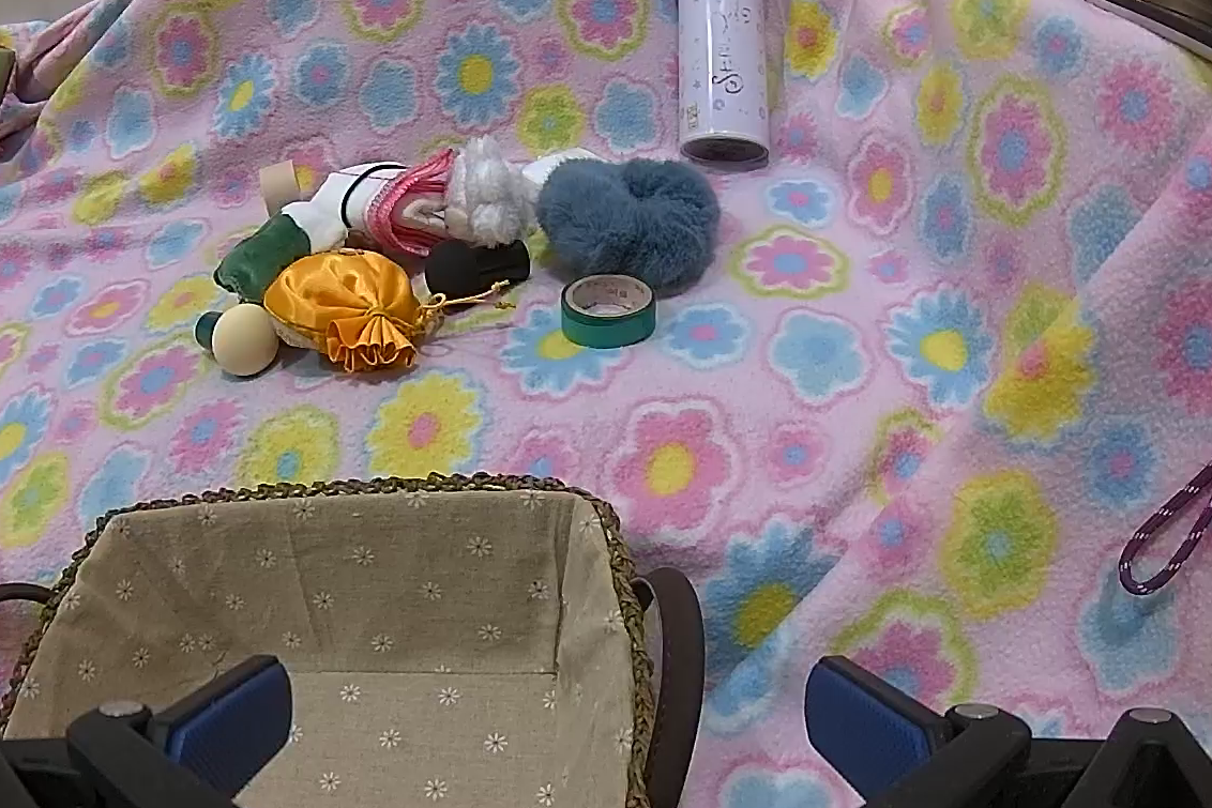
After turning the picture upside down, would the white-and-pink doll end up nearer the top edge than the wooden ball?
no
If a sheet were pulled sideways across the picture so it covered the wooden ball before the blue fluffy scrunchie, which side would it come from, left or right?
left
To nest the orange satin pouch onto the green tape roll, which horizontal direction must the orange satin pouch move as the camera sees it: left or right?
right
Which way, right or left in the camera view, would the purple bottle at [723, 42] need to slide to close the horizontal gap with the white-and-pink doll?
left
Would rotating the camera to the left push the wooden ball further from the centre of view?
no
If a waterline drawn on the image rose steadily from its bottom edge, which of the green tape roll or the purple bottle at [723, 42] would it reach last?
the purple bottle
